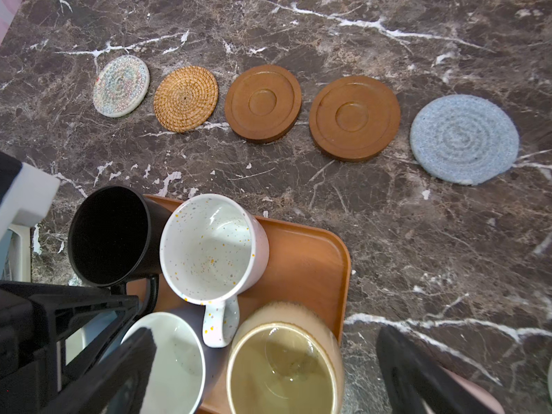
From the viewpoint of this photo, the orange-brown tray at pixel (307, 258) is 10.9 in away.
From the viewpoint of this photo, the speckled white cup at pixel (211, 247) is 11.2 in away.
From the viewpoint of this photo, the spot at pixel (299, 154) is 12.2 in away.
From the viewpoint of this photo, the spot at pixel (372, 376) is 9.8 in away.
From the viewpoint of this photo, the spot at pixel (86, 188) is 13.7 in away.
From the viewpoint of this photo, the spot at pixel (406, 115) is 11.8 in away.
